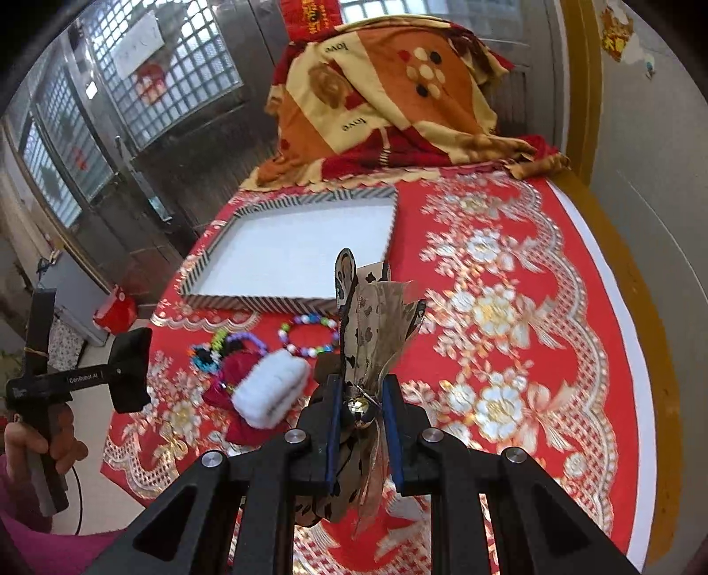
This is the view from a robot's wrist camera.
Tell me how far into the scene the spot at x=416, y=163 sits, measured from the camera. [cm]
48.7 cm, roughly.
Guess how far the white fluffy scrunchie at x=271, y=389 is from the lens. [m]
The depth is 0.236 m.
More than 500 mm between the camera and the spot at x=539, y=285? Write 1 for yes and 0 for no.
0
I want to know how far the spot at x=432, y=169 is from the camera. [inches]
18.7 in, roughly.
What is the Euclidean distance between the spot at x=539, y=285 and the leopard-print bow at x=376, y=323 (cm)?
26.7 cm or so.
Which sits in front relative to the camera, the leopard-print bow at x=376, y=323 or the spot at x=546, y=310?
The leopard-print bow at x=376, y=323 is in front.
